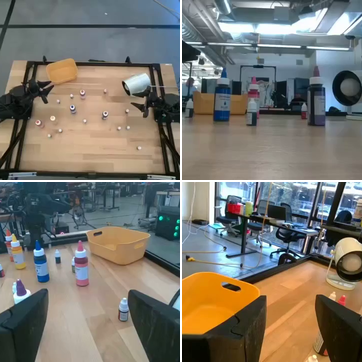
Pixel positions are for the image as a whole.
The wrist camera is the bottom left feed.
the tiny bottle at (x=123, y=309) depth estimate (m) ... 0.31
distance the tiny bottle at (x=123, y=309) to the spot at pixel (x=171, y=295) (m) ... 0.14
3D distance between the spot at pixel (x=118, y=199) and the spot at pixel (x=106, y=199) (m) ... 0.29
nearest to cam (the spot at pixel (x=164, y=340)|the spot at pixel (x=94, y=299)) ... spot at pixel (x=164, y=340)
the spot at pixel (x=94, y=299) → the spot at pixel (x=164, y=340) length (m) ... 0.30
sensor-to-spot at pixel (x=148, y=207) distance (m) ... 3.63
